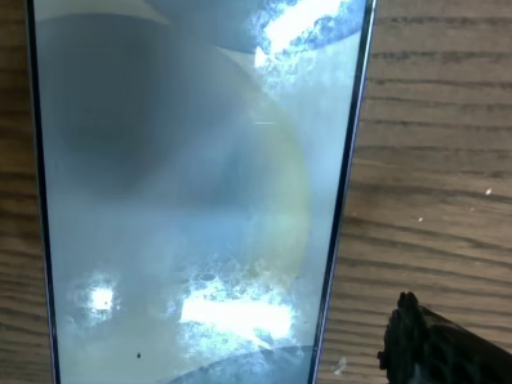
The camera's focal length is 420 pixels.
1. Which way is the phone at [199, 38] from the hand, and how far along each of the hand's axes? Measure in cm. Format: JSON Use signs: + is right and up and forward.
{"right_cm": 0.2, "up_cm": 5.9, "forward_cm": 2.3}
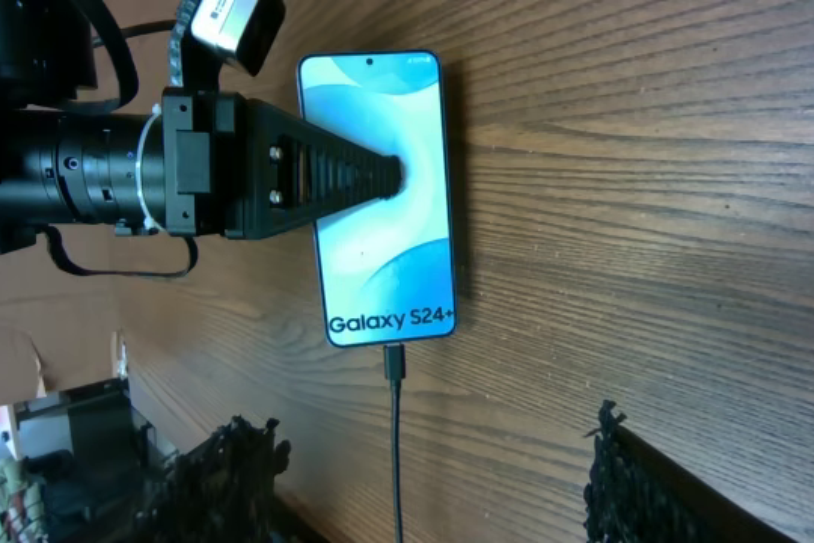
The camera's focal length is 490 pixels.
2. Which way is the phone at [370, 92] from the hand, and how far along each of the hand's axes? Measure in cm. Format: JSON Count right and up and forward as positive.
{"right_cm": -3.6, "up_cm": 4.9, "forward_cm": 19.8}
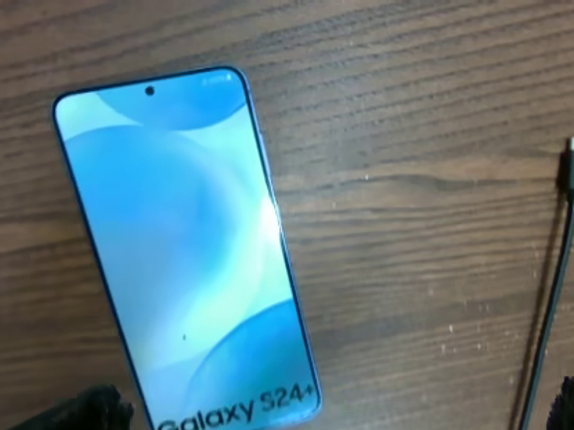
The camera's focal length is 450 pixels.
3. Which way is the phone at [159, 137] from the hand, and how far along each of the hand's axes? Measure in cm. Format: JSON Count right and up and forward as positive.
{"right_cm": -7.2, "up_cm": 3.4, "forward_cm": 10.6}
